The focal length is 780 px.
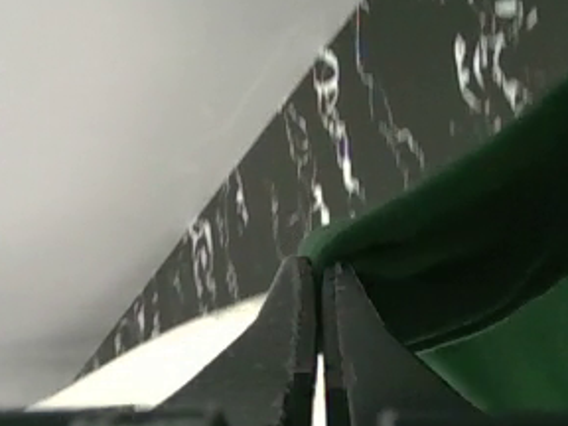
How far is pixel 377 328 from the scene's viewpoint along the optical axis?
0.107 meters

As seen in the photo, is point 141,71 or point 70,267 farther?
point 70,267

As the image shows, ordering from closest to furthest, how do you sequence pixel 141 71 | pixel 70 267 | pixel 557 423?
pixel 557 423, pixel 141 71, pixel 70 267

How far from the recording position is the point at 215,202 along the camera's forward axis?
1.937ft

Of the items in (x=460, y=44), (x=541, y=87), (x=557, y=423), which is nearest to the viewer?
(x=557, y=423)

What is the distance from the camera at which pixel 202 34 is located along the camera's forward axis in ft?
1.374

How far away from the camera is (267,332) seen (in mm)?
106

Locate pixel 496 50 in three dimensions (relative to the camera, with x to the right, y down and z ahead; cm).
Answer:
(9.1, -7.0, 32.4)

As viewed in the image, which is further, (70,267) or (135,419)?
(70,267)

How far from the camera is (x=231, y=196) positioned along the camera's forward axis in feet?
1.852

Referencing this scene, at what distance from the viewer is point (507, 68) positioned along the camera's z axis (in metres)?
0.317

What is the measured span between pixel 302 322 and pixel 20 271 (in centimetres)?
58.4

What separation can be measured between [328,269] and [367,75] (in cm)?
28.8

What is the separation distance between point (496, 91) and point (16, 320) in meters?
0.567

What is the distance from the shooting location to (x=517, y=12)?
1.027 ft

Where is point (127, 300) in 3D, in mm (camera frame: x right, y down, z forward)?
(-152, 85, 768)

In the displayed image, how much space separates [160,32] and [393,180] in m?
0.146

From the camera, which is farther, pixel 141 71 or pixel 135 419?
pixel 141 71

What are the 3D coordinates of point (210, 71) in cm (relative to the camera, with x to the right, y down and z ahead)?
(-4.3, -8.3, 45.1)

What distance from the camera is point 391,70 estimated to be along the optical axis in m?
0.392

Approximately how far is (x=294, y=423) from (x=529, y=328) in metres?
0.221

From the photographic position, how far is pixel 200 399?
3.33 inches

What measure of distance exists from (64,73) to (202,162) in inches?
5.65
